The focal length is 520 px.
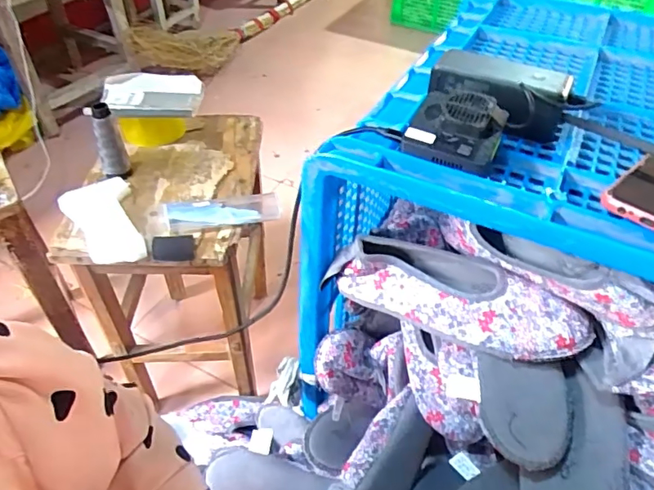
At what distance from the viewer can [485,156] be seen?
1.434 ft

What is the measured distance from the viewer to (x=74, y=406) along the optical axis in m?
0.274

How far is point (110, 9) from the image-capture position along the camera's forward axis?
64.58 inches

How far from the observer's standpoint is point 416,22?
2.256m

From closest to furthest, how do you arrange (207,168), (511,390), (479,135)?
(479,135) → (511,390) → (207,168)

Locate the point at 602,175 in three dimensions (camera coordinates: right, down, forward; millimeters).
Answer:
(246, -62, 467)

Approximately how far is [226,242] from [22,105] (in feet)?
4.062

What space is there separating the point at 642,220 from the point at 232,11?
2.298 m

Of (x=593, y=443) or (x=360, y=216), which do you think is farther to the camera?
(x=360, y=216)

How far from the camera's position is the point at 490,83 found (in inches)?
19.46

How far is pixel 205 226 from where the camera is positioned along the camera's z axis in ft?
2.263

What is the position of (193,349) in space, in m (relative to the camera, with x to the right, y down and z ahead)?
(-0.214, 0.167, 0.837)

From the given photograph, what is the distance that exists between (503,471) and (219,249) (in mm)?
414

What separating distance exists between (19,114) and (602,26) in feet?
5.048

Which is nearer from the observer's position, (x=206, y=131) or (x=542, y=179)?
(x=542, y=179)

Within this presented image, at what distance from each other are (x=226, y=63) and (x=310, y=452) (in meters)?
1.670

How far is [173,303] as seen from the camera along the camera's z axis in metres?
1.174

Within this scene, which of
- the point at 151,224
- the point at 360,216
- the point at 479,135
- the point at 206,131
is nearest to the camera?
the point at 479,135

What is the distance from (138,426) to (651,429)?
454 mm

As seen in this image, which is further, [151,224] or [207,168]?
[207,168]

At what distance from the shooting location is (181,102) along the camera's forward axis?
81.1 centimetres

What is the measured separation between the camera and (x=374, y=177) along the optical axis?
1.436 feet

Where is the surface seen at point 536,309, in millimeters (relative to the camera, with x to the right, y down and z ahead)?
(202, 62, 503)
